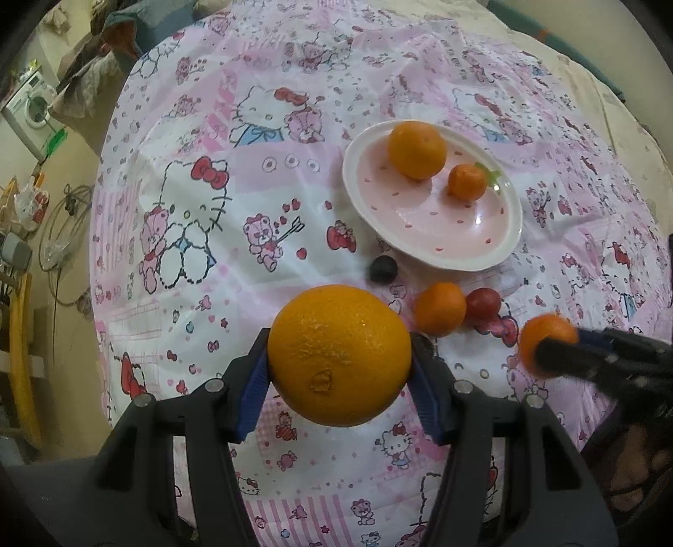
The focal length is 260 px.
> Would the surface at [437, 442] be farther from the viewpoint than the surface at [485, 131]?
no
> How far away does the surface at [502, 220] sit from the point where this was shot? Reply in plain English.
The surface at [502, 220] lies at roughly 9.2 inches from the camera.
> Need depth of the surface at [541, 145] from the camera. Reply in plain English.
The camera is separated from the surface at [541, 145] by 11.1 inches.
